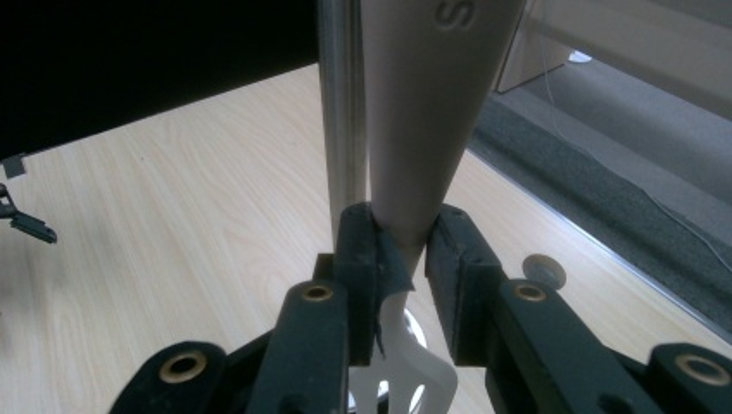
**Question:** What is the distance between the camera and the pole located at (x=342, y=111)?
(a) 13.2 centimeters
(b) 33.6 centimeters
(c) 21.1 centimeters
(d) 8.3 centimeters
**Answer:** a

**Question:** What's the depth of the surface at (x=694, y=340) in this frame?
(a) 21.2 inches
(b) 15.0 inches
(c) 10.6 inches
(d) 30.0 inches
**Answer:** b

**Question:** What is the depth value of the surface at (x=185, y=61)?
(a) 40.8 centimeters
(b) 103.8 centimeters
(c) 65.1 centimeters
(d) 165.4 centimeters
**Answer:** c

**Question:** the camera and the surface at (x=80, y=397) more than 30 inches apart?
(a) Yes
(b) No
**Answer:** b

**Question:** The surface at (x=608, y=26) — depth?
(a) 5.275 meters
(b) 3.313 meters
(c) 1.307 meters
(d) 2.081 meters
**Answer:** c

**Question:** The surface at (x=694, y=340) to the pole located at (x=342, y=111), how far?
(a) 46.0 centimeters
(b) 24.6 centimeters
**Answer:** a

